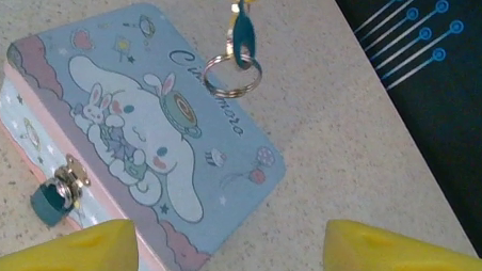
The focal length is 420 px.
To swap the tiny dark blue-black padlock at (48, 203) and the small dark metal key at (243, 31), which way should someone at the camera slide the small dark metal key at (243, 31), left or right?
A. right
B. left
B. left

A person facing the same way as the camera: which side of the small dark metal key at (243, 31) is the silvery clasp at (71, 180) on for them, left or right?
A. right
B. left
B. left

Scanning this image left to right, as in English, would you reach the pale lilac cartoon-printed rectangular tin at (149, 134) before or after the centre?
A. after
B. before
B. before

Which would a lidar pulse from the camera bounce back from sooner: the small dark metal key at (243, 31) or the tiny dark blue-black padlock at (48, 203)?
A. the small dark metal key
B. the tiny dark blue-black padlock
A. the small dark metal key

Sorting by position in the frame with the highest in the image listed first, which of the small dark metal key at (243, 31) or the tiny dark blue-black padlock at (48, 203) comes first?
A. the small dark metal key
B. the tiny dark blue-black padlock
A. the small dark metal key

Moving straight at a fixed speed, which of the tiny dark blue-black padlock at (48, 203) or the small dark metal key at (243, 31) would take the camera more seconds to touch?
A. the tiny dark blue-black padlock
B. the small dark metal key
A. the tiny dark blue-black padlock

